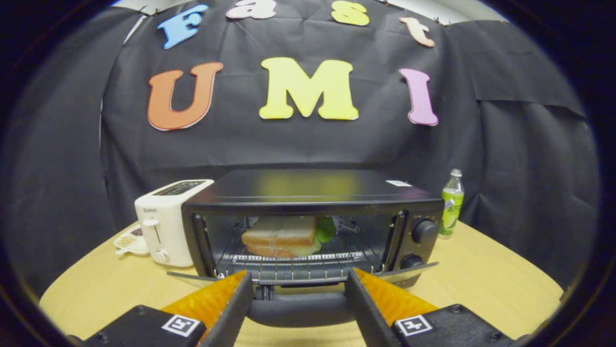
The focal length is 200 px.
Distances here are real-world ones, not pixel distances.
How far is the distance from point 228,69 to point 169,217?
2.245 feet

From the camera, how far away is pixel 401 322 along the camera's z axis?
0.186ft

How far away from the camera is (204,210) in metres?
0.195

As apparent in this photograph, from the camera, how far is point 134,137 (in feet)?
1.899

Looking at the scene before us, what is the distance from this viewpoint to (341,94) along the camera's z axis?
0.717 meters

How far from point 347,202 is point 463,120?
3.221 ft

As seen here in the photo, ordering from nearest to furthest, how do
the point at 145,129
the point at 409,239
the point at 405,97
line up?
the point at 409,239 < the point at 145,129 < the point at 405,97

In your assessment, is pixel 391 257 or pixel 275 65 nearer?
pixel 391 257

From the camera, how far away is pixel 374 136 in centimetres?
71.9

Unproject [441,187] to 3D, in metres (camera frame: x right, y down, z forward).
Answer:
(0.600, 0.055, 0.769)

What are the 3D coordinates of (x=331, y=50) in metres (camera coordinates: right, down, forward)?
(0.107, -0.624, 0.720)

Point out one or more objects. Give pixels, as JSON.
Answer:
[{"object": "wire rack", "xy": [297, 263]}, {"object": "pale wooden table", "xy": [485, 266]}]

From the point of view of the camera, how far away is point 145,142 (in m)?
0.595

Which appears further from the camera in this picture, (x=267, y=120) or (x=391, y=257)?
(x=267, y=120)

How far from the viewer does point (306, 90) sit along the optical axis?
70.3cm

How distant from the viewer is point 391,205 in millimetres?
213

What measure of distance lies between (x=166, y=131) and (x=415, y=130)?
97.4 cm

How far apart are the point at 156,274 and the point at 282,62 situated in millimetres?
862
